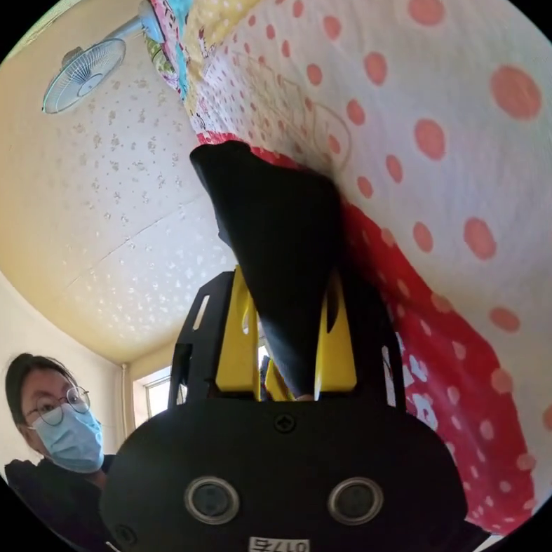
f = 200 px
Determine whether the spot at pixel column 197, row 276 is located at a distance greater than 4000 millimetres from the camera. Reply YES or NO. NO
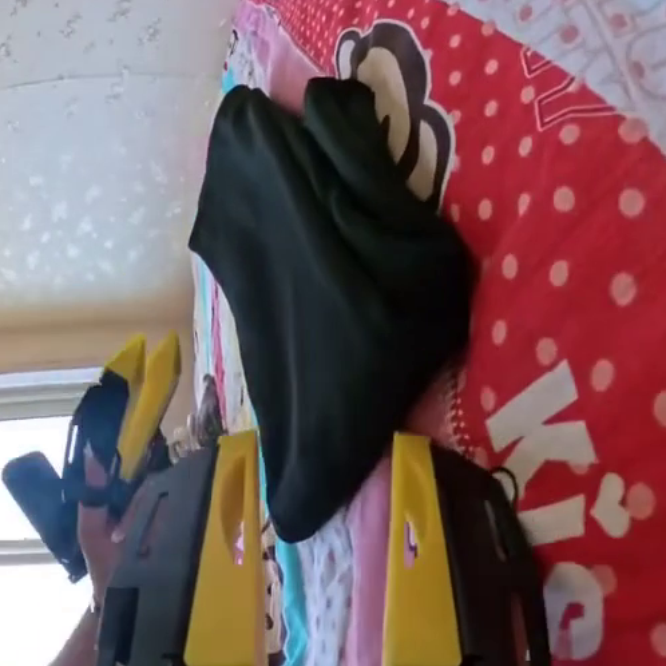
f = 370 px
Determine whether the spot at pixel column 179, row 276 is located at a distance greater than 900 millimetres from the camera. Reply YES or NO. YES
